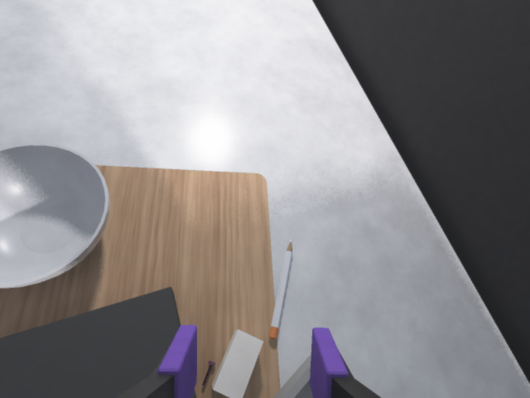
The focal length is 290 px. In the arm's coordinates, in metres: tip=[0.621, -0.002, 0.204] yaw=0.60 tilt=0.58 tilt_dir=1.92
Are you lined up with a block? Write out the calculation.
Block: pixel (237, 365)
Going straight down, the gripper lands at: (220, 346)
Error right in the picture: about 0.015 m
Error up in the picture: about -0.015 m
Picture right, in the arm's axes = (cos(yaw), sin(yaw)) = (cos(0.60), sin(0.60)) = (0.825, 0.565)
Picture up, in the arm's axes = (-sin(yaw), cos(yaw)) = (-0.565, 0.825)
Move = error right * picture right + error up * picture up = 0.015 * (0.825, 0.565) + (-0.015) * (-0.565, 0.825) = (0.021, -0.004) m
New position = tip + move = (0.621, -0.002) + (0.021, -0.004) = (0.642, -0.006) m
Distance to move = sqrt(0.021^2 + (-0.004)^2) = 0.021 m
Lined up (within 0.02 m)? 0.021 >= 0.02, so no
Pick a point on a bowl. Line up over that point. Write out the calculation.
Bowl: pixel (47, 211)
Going straight down, the gripper lands at: (220, 346)
Error right in the picture: about -0.207 m
Error up in the picture: about 0.133 m
Picture right, in the arm's axes = (cos(yaw), sin(yaw)) = (cos(0.60), sin(0.60)) = (0.825, 0.565)
Picture up, in the arm's axes = (-sin(yaw), cos(yaw)) = (-0.565, 0.825)
Move = error right * picture right + error up * picture up = -0.207 * (0.825, 0.565) + 0.133 * (-0.565, 0.825) = (-0.246, -0.007) m
New position = tip + move = (0.621, -0.002) + (-0.246, -0.007) = (0.375, -0.009) m
Distance to move = sqrt((-0.246)^2 + (-0.007)^2) = 0.246 m
Already lined up (within 0.02 m)? 0.246 >= 0.02, so no
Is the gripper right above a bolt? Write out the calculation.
Bolt: pixel (206, 376)
Going straight down, the gripper lands at: (220, 346)
Error right in the picture: about -0.012 m
Error up in the picture: about -0.027 m
Picture right, in the arm's axes = (cos(yaw), sin(yaw)) = (cos(0.60), sin(0.60)) = (0.825, 0.565)
Picture up, in the arm's axes = (-sin(yaw), cos(yaw)) = (-0.565, 0.825)
Move = error right * picture right + error up * picture up = -0.012 * (0.825, 0.565) + (-0.027) * (-0.565, 0.825) = (0.005, -0.029) m
New position = tip + move = (0.621, -0.002) + (0.005, -0.029) = (0.626, -0.031) m
Distance to move = sqrt(0.005^2 + (-0.029)^2) = 0.029 m
Lined up (within 0.02 m)? 0.029 >= 0.02, so no
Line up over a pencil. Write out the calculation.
Pencil: pixel (281, 293)
Going straight down, the gripper lands at: (220, 346)
Error right in the picture: about 0.064 m
Error up in the picture: about 0.057 m
Picture right, in the arm's axes = (cos(yaw), sin(yaw)) = (cos(0.60), sin(0.60)) = (0.825, 0.565)
Picture up, in the arm's axes = (-sin(yaw), cos(yaw)) = (-0.565, 0.825)
Move = error right * picture right + error up * picture up = 0.064 * (0.825, 0.565) + 0.057 * (-0.565, 0.825) = (0.021, 0.083) m
New position = tip + move = (0.621, -0.002) + (0.021, 0.083) = (0.642, 0.081) m
Distance to move = sqrt(0.021^2 + 0.083^2) = 0.086 m
Already lined up (within 0.02 m)? 0.086 >= 0.02, so no
